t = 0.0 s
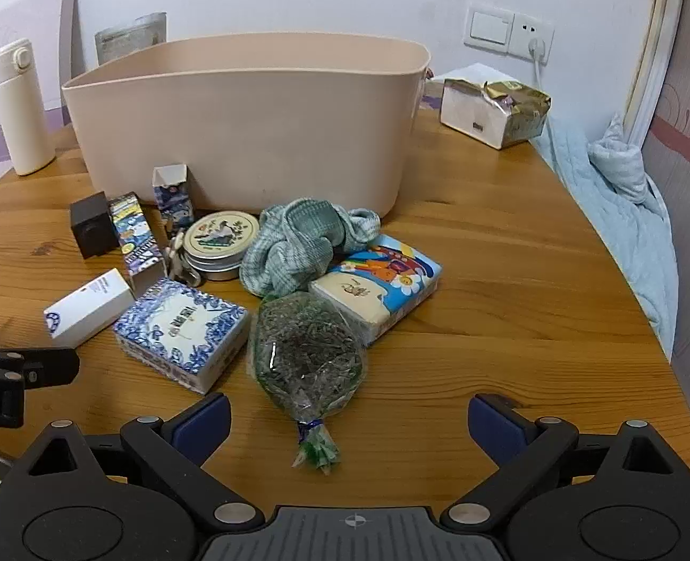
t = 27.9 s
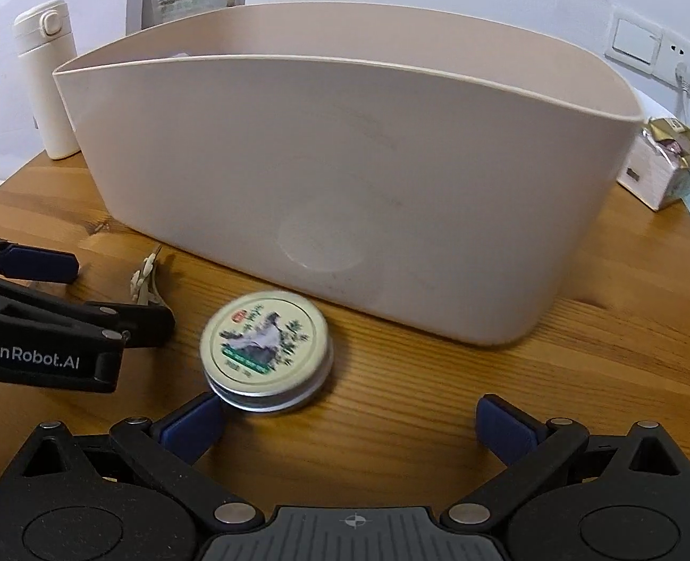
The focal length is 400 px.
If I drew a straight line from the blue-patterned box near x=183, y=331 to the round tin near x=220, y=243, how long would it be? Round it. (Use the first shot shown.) About 7 centimetres apart.
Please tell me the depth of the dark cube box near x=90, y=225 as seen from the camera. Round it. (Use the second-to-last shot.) 25 centimetres.
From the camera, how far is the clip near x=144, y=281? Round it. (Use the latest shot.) That's 20 centimetres.
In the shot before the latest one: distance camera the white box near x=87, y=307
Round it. Maybe 20 centimetres.
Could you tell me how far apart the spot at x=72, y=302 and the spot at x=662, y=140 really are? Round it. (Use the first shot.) Roughly 94 centimetres in a straight line.
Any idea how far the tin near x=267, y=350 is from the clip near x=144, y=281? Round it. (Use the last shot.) Straight line: 10 centimetres.
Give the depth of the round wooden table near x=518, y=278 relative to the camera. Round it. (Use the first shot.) Maybe 26 centimetres.
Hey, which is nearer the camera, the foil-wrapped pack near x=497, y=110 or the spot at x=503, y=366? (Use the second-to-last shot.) That would be the spot at x=503, y=366.
